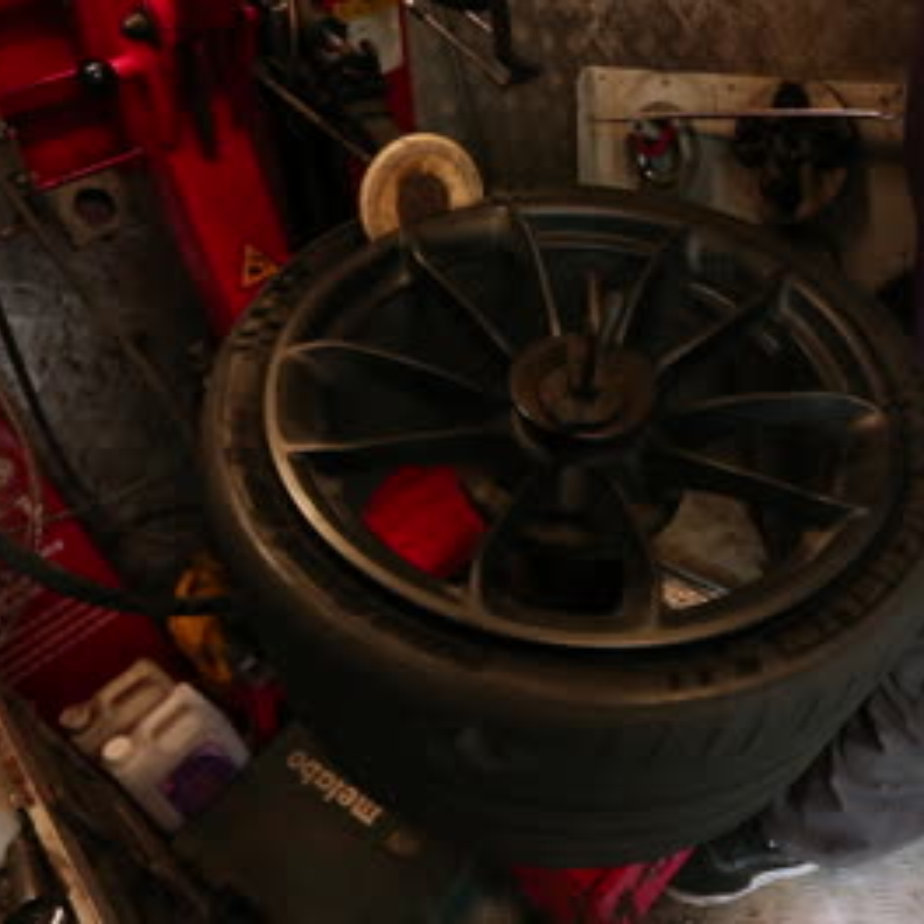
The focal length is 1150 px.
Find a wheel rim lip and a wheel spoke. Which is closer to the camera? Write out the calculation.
Wheel rim lip: at (544, 621), depth ≈ 79.0 cm
Wheel spoke: at (411, 449), depth ≈ 90.2 cm
Comparison: 79.0 < 90.2
Closer to the camera: wheel rim lip
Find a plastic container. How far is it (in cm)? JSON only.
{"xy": [176, 757], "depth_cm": 140.4}
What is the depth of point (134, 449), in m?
1.717
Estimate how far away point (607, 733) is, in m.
0.750
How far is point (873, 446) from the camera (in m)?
0.890
